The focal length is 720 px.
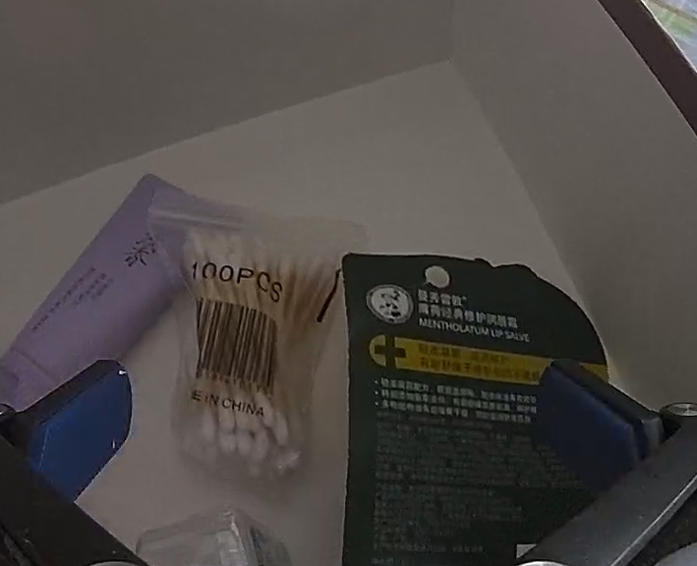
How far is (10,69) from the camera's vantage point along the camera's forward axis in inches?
8.60

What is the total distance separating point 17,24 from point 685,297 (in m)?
0.21

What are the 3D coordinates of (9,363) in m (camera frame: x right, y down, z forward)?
(-0.110, 0.029, 0.223)

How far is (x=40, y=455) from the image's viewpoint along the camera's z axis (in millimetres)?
98

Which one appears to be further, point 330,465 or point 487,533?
point 330,465

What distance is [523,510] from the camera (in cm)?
20.3

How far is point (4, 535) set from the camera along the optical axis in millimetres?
67

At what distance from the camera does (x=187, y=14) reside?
0.744ft

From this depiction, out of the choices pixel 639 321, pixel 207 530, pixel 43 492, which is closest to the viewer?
pixel 43 492

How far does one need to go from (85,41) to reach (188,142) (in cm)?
7.0

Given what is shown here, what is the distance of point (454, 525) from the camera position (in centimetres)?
19.4

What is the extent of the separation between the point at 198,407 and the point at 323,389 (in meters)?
0.05

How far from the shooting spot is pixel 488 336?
0.730ft

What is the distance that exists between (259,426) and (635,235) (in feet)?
0.40

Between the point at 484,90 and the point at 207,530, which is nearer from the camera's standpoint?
the point at 207,530

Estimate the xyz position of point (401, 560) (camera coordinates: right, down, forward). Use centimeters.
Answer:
(1.4, 7.4, 18.6)

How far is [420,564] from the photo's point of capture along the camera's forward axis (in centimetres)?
18.7

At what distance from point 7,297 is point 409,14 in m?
0.19

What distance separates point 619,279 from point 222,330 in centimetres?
12.1

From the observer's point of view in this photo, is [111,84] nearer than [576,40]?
No

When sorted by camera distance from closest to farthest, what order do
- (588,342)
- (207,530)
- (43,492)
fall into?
(43,492) → (207,530) → (588,342)

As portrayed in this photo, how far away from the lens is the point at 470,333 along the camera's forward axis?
0.724 ft

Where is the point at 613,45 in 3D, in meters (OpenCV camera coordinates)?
(0.067, -0.058, 0.169)
